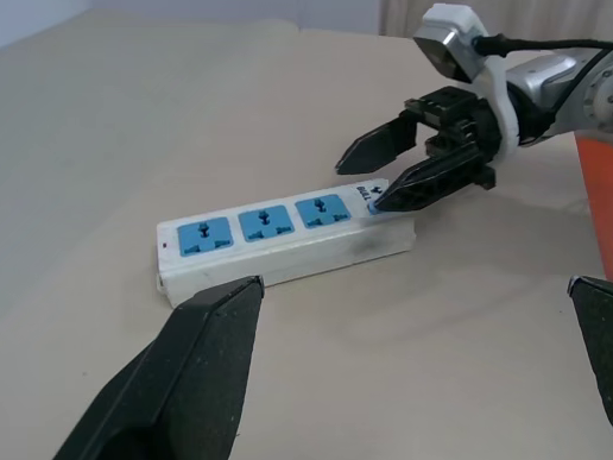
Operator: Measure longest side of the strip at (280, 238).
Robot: 16.6cm
